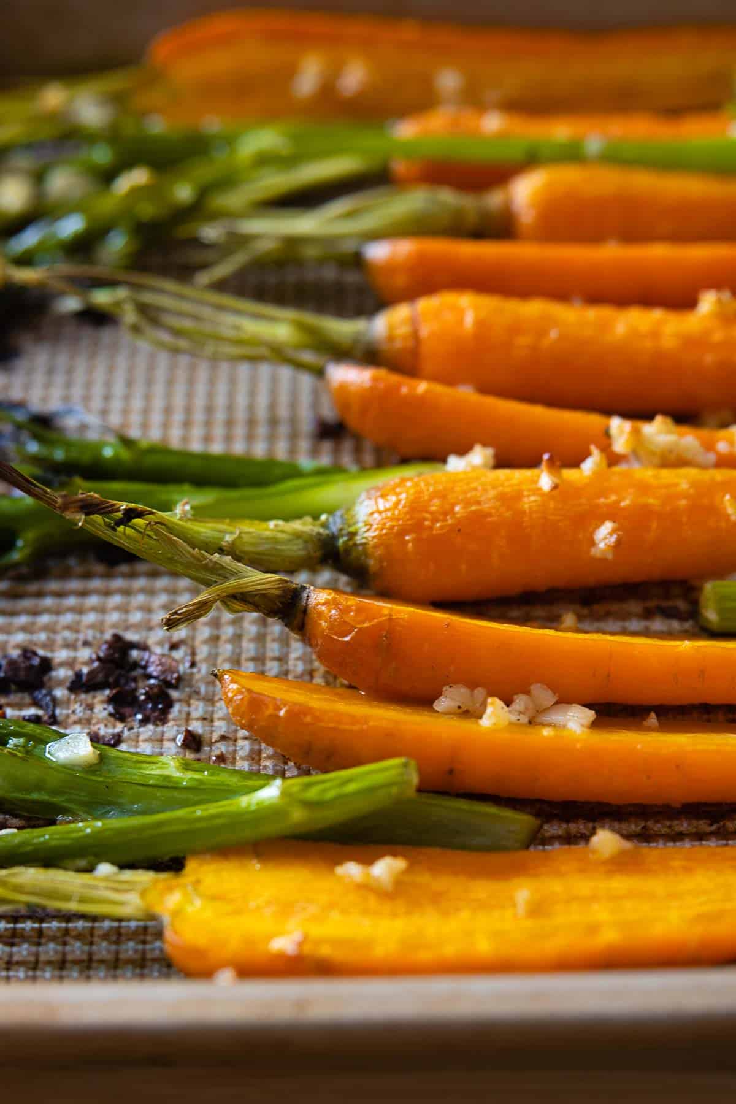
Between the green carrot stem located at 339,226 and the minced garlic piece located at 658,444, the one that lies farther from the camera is the green carrot stem.
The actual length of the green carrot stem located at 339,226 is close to 0.055 meters.
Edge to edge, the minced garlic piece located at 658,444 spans 0.009 meters.
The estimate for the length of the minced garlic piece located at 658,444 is 0.017 meters.
